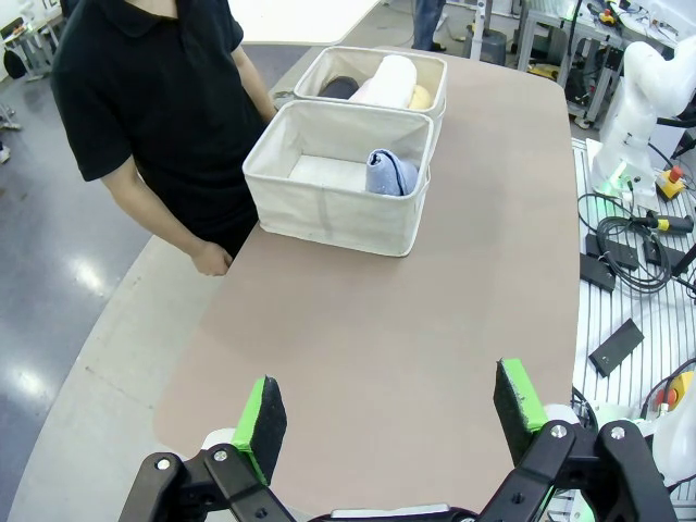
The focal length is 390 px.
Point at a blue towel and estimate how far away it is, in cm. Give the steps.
Position in the image: (389, 172)
Endpoints: (388, 195), (395, 154)
Span in the image = sqrt((395 - 388)^2 + (195 - 154)^2) = 42 px
True span ≈ 6.1 cm
Distance from the camera = focal length * true span / span in the image = 390 * 6.1 / 42 = 56.6 cm
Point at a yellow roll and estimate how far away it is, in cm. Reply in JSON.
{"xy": [421, 98], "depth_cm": 82.3}
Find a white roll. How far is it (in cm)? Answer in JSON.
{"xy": [387, 82], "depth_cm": 72.7}
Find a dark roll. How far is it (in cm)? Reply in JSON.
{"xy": [339, 87], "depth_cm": 82.9}
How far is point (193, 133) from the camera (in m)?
0.712
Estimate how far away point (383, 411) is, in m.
0.526
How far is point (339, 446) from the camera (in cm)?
50.2
